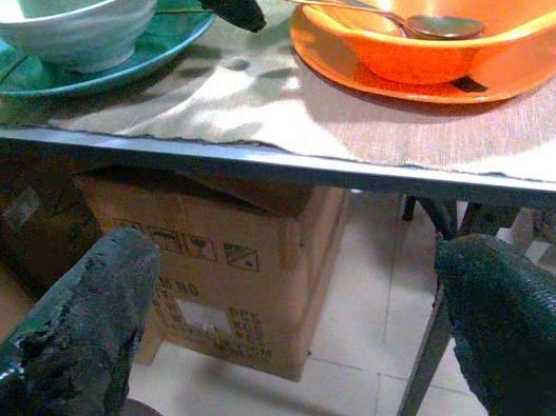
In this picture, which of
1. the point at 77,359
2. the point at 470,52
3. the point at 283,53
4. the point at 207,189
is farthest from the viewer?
the point at 207,189

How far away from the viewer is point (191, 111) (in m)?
0.327

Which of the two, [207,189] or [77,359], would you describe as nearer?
[77,359]

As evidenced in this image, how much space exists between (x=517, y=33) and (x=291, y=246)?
35.8 centimetres

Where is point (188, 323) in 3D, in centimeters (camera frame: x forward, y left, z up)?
(82.1, 17.6, -22.7)

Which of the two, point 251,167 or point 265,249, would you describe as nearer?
point 251,167

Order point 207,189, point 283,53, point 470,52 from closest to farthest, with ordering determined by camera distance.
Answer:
point 470,52
point 283,53
point 207,189

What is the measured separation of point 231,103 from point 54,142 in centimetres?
13.5

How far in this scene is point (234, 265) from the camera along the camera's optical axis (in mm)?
621

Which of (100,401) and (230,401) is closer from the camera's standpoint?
(100,401)

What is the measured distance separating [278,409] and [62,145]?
69.0cm

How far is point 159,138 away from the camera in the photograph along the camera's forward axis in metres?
0.301

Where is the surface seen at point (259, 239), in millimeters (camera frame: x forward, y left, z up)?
(560, 26, -42)

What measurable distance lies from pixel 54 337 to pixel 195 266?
612 millimetres

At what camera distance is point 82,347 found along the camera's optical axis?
64 mm

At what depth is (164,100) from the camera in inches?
13.41

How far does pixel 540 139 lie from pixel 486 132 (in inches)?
1.22

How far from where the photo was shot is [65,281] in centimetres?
7.1

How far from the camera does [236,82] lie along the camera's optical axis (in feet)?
1.159

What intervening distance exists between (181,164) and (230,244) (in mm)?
304

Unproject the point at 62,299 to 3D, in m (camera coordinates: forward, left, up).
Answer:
(0.067, 0.035, -0.015)

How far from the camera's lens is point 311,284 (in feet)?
2.381

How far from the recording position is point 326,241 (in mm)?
771
